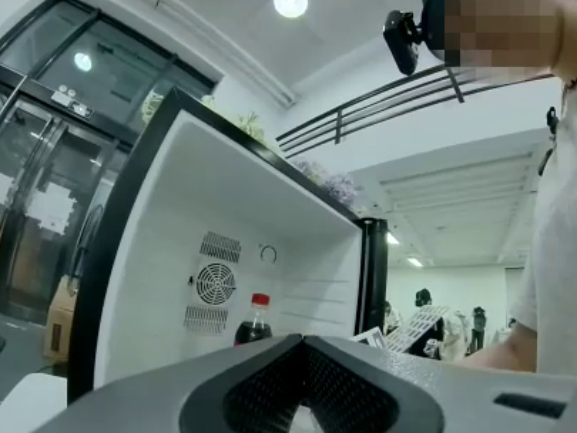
Q: How much distance separates the camera from the round fan vent?
A: around 15.4 in
Q: How wide must the gripper open to fit around the round fan vent?
A: around 3.0 in
Q: Which is more close to camera, the bottle or the fridge?
A: the bottle
